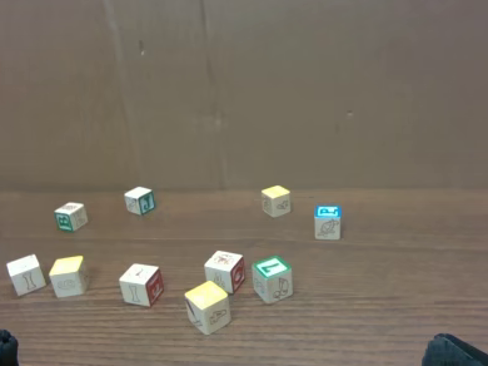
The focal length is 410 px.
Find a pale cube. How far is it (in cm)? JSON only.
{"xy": [140, 280], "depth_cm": 40.1}
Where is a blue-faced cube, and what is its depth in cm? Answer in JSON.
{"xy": [327, 212], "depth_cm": 48.0}
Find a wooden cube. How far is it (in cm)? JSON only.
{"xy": [207, 297], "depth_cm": 36.3}
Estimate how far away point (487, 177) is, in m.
0.570
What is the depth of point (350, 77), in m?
0.552
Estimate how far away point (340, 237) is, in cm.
48.6
